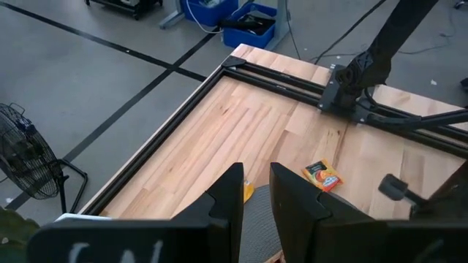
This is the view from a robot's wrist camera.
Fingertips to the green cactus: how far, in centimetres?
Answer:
~24.3 centimeters.
